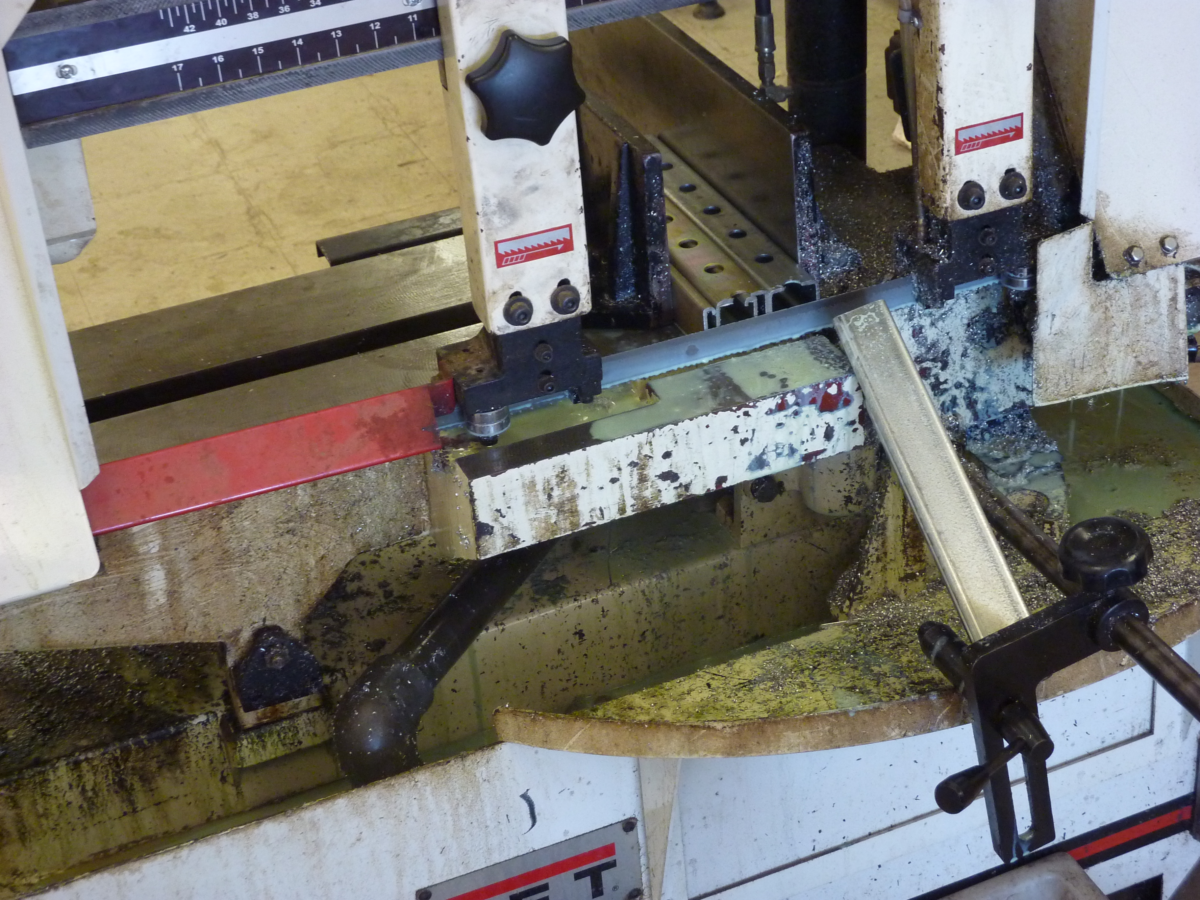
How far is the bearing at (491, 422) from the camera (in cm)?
143.1
